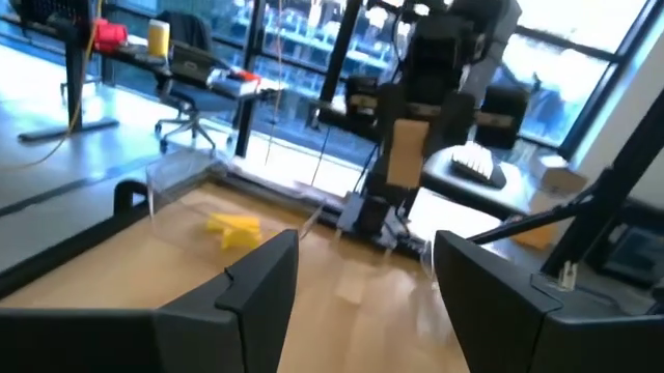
Find the depth of the point at (79, 81). I need it in cm. Round it.
Answer: 242
Is distance camera to the point at (630, 222) smaller than 540 cm?
Answer: yes
What's the difference between how far the point at (366, 66) is and how far the point at (340, 231) is from the camera in cm? Round it.
Answer: 245
Assess if the point at (431, 279) is at a larger distance from the camera than the point at (464, 104).
Answer: yes
Could you tell me how far apart the point at (182, 175) and the point at (431, 279) really are in cm? Round it.
Answer: 53
Distance, the point at (464, 104) to the point at (340, 231) in cm? Round it.
Answer: 42
From the camera, how far is the point at (182, 175) in cm? Round it.
Answer: 66
